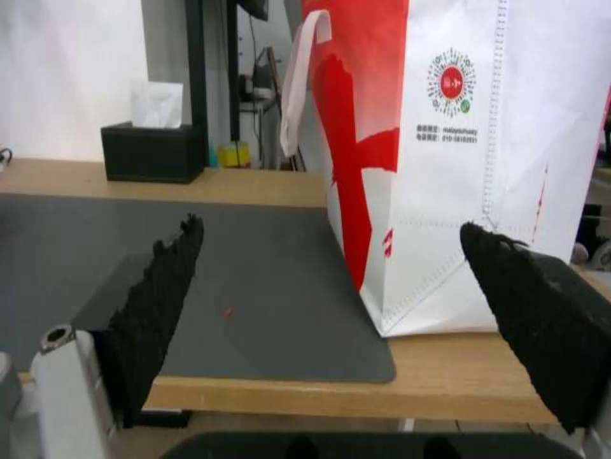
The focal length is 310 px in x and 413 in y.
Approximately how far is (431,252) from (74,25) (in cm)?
98.0

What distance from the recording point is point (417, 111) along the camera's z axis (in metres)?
0.281

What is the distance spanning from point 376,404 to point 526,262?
0.754 feet

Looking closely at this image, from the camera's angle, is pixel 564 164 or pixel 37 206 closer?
pixel 564 164

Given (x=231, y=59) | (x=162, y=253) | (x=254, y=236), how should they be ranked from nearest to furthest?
(x=162, y=253), (x=254, y=236), (x=231, y=59)

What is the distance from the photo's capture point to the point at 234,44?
1.425m

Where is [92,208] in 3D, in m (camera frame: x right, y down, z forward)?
(-0.412, -0.029, 0.590)

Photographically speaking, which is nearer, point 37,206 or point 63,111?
point 37,206

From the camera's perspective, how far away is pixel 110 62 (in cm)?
82.6

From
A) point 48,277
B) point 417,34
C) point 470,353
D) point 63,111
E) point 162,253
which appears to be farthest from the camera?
point 63,111

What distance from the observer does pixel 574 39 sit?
10.87 inches

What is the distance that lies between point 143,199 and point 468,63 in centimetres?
61.5

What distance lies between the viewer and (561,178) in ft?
0.992

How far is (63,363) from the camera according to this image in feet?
0.207

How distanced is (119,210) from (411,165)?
0.546 m

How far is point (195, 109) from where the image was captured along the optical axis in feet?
3.180

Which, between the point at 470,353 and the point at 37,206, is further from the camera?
the point at 37,206

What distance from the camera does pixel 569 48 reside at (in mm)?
277

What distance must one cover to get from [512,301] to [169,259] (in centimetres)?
10.7

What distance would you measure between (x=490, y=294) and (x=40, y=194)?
2.697 ft

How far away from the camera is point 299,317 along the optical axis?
35.9 centimetres

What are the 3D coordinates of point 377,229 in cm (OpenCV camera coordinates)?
(7.0, 0.0, 31.0)

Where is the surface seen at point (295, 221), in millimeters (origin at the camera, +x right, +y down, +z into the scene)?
(-22, -11, 582)
